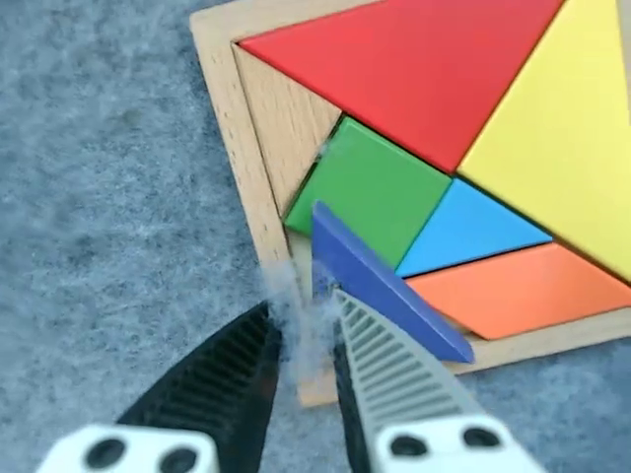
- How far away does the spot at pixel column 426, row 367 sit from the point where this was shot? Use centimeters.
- around 10 cm
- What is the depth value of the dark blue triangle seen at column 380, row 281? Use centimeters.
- around 12 cm
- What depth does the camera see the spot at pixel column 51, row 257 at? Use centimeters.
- around 14 cm
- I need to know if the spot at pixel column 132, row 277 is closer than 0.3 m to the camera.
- yes
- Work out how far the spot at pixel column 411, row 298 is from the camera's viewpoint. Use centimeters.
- around 12 cm
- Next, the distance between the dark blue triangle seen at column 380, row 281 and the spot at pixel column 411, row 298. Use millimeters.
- around 11 mm
